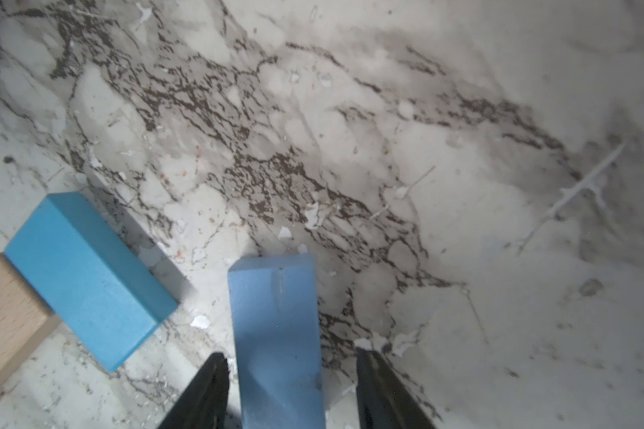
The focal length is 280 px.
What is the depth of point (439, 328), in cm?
10.3
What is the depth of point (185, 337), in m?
0.113
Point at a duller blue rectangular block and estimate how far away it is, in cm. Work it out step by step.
Position in the image: (276, 344)
Edges: (236, 358), (320, 351)
Apparent size = sqrt((320 - 236)^2 + (358 - 351)^2) = 84 px
Actual size: about 2.8 cm
Depth = focal length * actual size / apparent size = 280 * 2.8 / 84 = 9.3 cm
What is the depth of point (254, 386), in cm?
9.5
